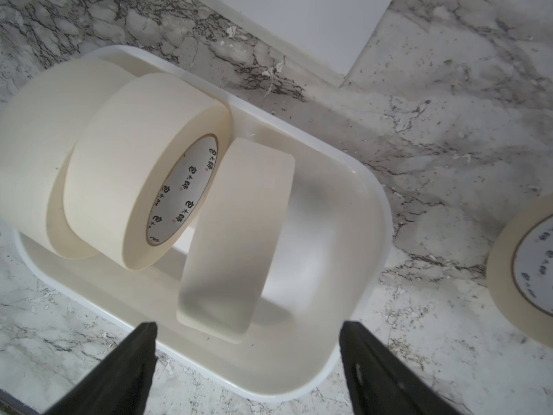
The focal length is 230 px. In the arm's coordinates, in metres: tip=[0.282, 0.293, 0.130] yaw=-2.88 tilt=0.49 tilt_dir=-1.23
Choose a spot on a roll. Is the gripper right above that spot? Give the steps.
Roll: pixel (152, 144)
Going straight down, the gripper lands at: (254, 325)
Gap right in the image ≈ -0.047 m
Gap up in the image ≈ 0.077 m
Image right, in the arm's axes = (cos(yaw), sin(yaw)) = (cos(-2.88), sin(-2.88)) = (-0.966, -0.259)
Image up, in the arm's axes = (-sin(yaw), cos(yaw)) = (0.259, -0.966)
Move = gap right × image right + gap up × image up = -0.047 × (-0.966, -0.259) + 0.077 × (0.259, -0.966) = (0.065, -0.062) m
Goal = tip + move = (0.282, 0.293) + (0.065, -0.062) = (0.347, 0.231) m
Distance to move = √(0.065² + (-0.062)²) = 0.090 m
Lined up (within 0.02 m)? 0.090 ≥ 0.02, so no
